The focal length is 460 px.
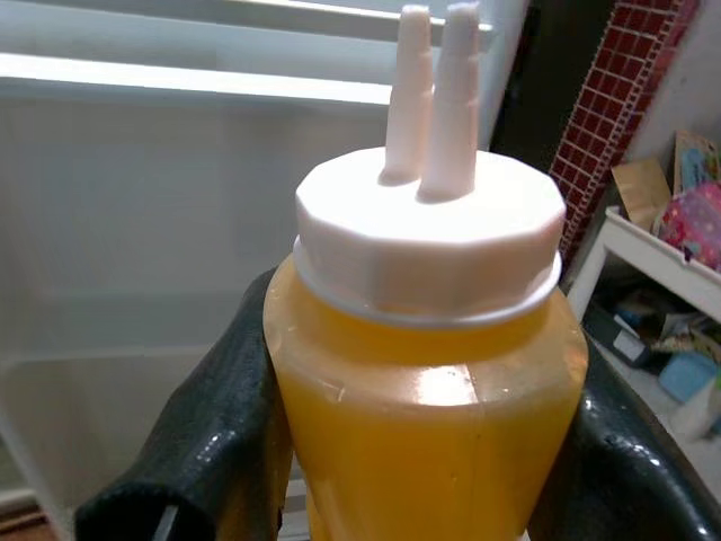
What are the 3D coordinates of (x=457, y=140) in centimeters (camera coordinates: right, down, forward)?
(1.3, -1.6, 6.0)

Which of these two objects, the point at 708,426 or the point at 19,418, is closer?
the point at 19,418

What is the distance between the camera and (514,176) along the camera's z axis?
6.9 cm

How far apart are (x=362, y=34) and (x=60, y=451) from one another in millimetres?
468

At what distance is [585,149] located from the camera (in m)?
1.25

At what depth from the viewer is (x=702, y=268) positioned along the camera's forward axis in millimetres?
1033

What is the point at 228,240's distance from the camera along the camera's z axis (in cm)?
39.6

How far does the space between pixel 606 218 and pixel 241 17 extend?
4.034ft

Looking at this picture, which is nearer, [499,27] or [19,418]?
[499,27]

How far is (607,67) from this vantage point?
116.4 centimetres

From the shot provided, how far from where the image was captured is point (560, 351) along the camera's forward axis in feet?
0.20

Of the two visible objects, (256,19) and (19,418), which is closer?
(256,19)

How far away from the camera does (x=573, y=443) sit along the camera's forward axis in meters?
0.06

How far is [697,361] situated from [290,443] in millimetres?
1410

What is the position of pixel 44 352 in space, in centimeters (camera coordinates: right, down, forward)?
(-24.8, 7.1, 35.8)

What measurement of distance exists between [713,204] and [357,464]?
129.9cm

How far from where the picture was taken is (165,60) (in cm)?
25.9

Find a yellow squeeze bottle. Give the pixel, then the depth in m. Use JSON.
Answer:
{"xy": [427, 371], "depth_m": 0.057}
